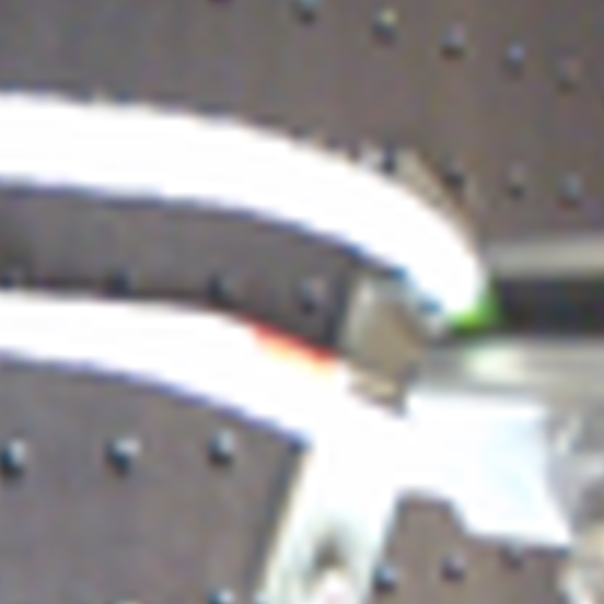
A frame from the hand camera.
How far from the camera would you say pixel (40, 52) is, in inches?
9 in.
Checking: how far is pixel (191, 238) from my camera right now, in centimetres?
26 cm.
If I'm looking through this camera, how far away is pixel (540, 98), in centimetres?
34 cm.
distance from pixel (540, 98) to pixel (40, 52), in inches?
6 in.
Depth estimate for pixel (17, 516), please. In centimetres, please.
23 cm.
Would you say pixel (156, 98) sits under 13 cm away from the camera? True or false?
False.
